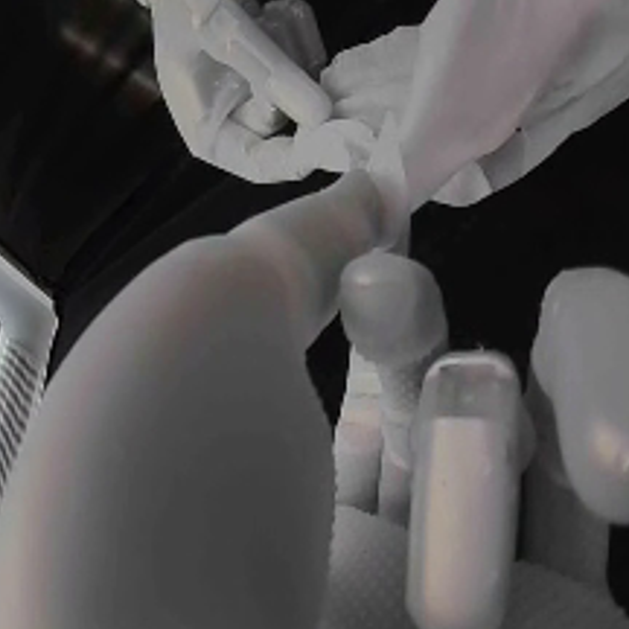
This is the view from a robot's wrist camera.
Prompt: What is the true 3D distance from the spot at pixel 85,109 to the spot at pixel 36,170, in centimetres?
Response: 24.5 cm

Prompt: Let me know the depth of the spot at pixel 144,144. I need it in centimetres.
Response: 107.9 cm

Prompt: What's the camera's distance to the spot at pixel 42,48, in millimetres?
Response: 835 mm

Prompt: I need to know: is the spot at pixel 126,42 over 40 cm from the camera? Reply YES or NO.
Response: YES

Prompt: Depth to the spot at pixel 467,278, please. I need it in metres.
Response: 0.530 m

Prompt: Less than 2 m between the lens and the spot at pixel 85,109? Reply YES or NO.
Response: YES

